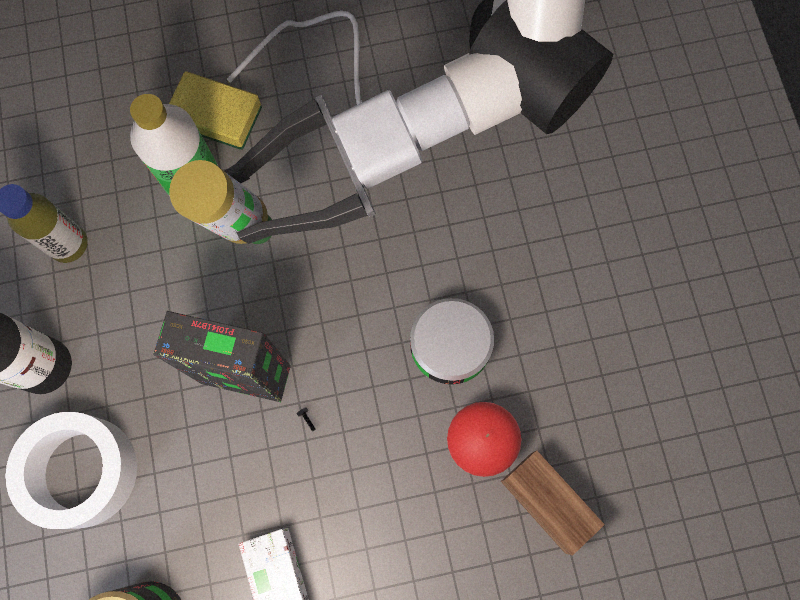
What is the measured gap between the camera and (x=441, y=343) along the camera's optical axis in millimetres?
817

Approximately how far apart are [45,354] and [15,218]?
0.438 ft

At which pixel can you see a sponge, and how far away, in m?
[218, 109], 0.894 m

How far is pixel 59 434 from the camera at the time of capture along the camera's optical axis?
0.804 metres

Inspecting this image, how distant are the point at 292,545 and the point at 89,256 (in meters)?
0.380

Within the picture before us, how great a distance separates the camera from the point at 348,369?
0.847 meters

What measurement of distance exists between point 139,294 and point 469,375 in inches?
14.29

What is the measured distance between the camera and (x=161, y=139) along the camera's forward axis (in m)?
0.765

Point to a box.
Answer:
[223,356]

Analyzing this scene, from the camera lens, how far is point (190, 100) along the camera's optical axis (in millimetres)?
898

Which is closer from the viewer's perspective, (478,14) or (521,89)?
(521,89)

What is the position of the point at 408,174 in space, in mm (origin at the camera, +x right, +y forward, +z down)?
(9, 902, -139)

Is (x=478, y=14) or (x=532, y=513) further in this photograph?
(x=478, y=14)

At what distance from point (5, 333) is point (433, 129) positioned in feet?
1.364

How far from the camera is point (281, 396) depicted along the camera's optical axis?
83.4 cm

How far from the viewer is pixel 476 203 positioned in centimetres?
89.2

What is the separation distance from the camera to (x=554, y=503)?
77.1cm

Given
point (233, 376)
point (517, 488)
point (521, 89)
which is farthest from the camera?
point (517, 488)

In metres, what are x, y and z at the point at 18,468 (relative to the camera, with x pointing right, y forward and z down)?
(-0.366, 0.779, 0.162)
